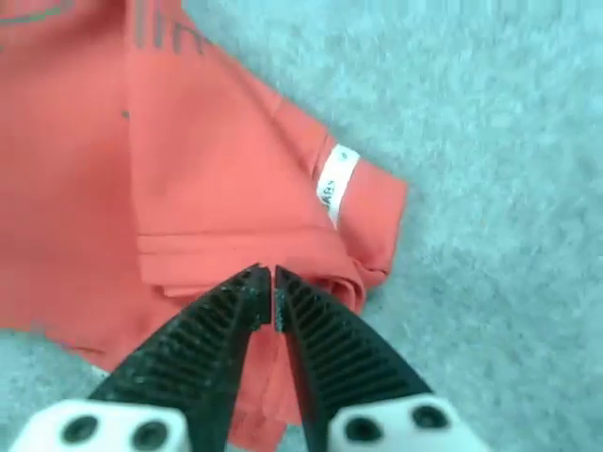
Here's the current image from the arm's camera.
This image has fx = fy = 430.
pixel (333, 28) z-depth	176mm
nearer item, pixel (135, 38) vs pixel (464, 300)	Pixel (135, 38)
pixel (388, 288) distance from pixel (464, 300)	34mm
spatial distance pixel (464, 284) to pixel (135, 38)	165mm
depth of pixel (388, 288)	186mm
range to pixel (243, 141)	163mm
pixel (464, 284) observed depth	187mm
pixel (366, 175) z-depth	167mm
